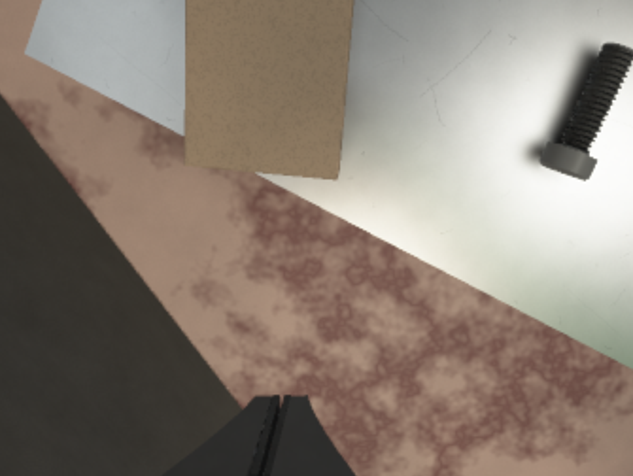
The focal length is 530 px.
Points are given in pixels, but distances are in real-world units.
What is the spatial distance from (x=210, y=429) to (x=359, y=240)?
60.4 cm

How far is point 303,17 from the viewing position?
0.21 m

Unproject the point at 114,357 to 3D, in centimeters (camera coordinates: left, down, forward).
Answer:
(25.5, 15.3, 68.7)

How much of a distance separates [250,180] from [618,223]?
0.19m

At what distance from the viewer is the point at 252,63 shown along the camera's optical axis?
220 mm

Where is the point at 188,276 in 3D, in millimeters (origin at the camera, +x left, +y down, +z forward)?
(68, 21, 287)

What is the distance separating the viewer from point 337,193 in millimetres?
270

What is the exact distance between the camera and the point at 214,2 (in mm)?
216

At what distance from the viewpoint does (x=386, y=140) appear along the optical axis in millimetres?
263

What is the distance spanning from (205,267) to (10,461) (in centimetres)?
34.3

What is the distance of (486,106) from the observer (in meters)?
0.26

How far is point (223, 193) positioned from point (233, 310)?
0.06 meters

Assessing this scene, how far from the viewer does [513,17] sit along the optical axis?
24.6 cm

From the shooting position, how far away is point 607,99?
9.18 inches
